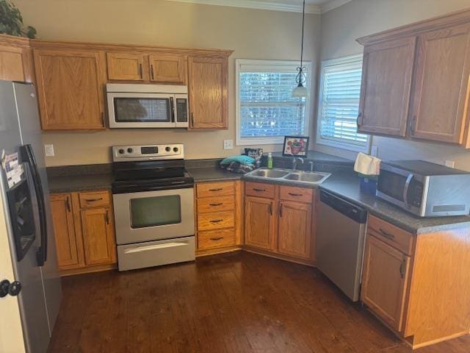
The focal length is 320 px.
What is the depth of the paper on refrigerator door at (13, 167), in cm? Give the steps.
Edges: (2, 150), (13, 187)
Actual size ≈ 19.6 cm
Size in pixels = √((13 − 2)² + (187 − 150)²) = 39 px
Distance from the camera = focal length × actual size ÷ size in pixels = 320 × 19.6 ÷ 39 = 160.8 cm
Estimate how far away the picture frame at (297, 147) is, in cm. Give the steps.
Edges: (283, 146), (308, 146)
Actual size ≈ 30.9 cm
Size in pixels = 308 − 283 = 25 px
Distance from the camera = focal length × actual size ÷ size in pixels = 320 × 30.9 ÷ 25 = 395.5 cm
